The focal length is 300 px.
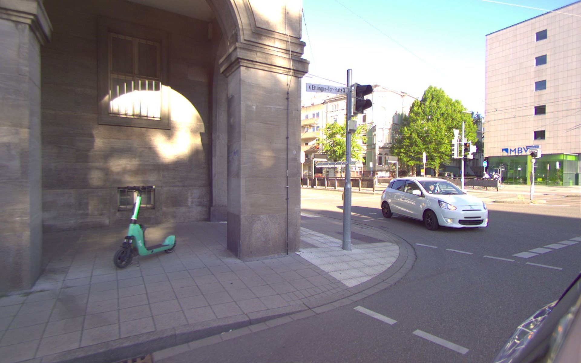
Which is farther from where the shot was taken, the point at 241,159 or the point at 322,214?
the point at 322,214

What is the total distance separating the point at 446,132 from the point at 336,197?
1478 inches

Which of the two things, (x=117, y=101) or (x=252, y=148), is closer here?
(x=252, y=148)

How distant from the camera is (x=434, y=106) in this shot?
4594 cm

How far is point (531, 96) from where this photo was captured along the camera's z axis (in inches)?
1659

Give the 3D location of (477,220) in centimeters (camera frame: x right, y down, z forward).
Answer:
(528, 113, 833)

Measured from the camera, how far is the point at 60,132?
6.53 m

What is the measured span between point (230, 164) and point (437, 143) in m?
46.6

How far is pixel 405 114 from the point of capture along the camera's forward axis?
57091 millimetres

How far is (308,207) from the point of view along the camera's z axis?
1423 centimetres

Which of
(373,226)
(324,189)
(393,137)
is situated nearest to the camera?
(373,226)

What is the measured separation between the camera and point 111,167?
7.02m

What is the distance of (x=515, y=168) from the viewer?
4422 centimetres

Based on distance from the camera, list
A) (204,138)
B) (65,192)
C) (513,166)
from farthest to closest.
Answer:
(513,166) → (204,138) → (65,192)

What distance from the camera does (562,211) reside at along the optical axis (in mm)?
11285

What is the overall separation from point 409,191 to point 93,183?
892cm

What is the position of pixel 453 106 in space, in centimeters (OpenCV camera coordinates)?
(2570, -1056, 4624)

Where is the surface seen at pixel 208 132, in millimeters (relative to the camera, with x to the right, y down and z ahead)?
(-2132, -1183, 8155)

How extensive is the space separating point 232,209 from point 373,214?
25.3 ft

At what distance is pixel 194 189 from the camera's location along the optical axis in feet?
26.2

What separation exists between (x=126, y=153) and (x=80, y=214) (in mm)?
1634

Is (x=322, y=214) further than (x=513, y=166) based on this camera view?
No

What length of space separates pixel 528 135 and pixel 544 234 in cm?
4512
